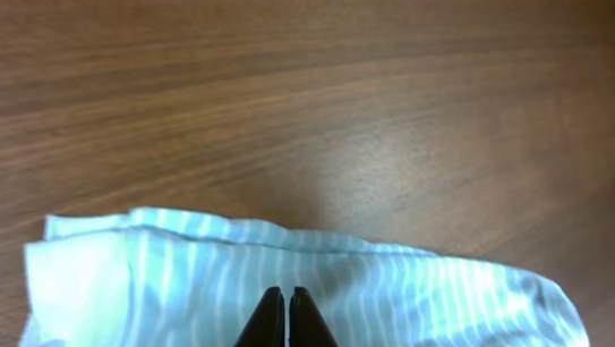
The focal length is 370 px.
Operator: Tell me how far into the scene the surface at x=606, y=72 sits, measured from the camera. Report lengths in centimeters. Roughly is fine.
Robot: Approx. 42 centimeters.
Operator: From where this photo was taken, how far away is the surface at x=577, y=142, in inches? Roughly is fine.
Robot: Approx. 14 inches.
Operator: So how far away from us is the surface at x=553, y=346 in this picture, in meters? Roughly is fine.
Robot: Approx. 0.23 meters.
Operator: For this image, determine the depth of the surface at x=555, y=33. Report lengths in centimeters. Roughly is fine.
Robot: Approx. 38 centimeters.
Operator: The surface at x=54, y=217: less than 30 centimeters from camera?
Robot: Yes.
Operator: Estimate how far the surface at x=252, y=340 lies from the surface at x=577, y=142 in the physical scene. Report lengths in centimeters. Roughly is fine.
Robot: Approx. 41 centimeters.
